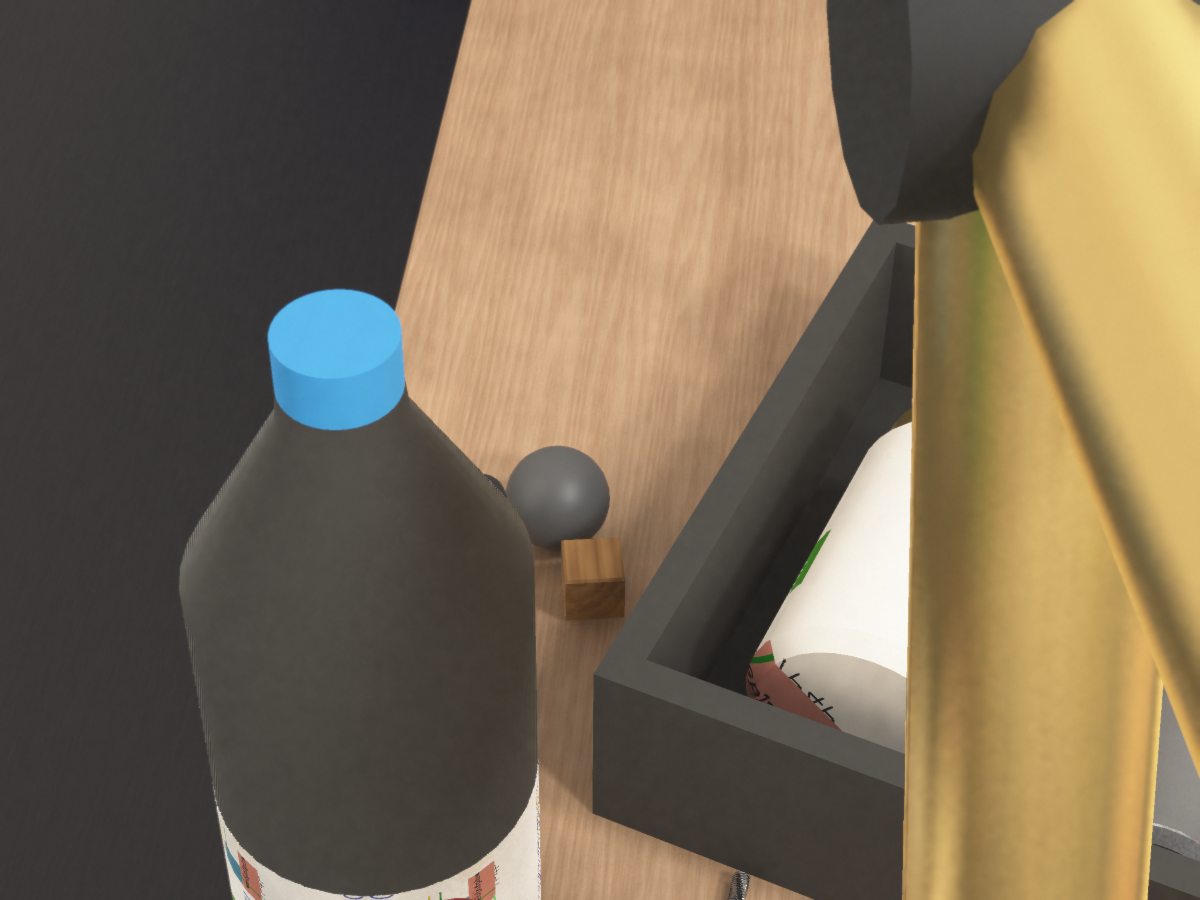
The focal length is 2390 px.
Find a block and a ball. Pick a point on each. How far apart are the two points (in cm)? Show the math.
Block: at (593, 578), depth ≈ 87.6 cm
Ball: at (559, 495), depth ≈ 88.8 cm
Offset across the image ≈ 3.3 cm
Depth offset = 88.8 - 87.6 = 1.2 cm
Straight-line distance = √(offset across the image² + depth offset²) = √(3.3² + 1.2²) = 3.5 cm
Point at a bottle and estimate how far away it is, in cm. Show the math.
Location: (364, 638)
Edge pixels: (181, 599), (534, 592)
Size in pixels = √((534 - 181)² + (599 - 592)²) = 353 px
Real size ≈ 8.6 cm
Distance from the camera = focal length × real size / size in pixels = 2390 × 8.6 / 353 = 58.2 cm
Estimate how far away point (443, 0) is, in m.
2.60
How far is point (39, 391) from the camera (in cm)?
215.7
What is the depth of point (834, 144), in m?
1.10
